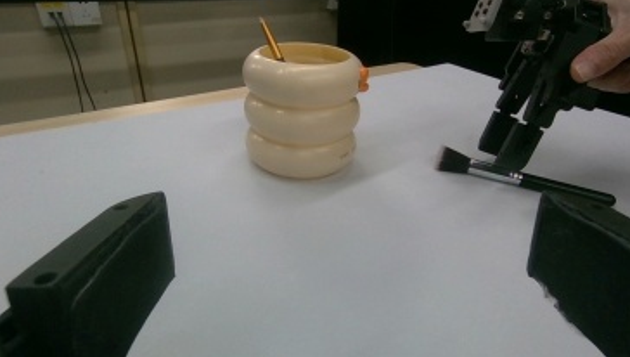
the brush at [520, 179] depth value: 13.2 in
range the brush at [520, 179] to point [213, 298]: 11.0 in
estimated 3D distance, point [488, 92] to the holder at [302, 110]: 15.5 in
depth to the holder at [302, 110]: 11.6 in
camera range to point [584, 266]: 2.9 in
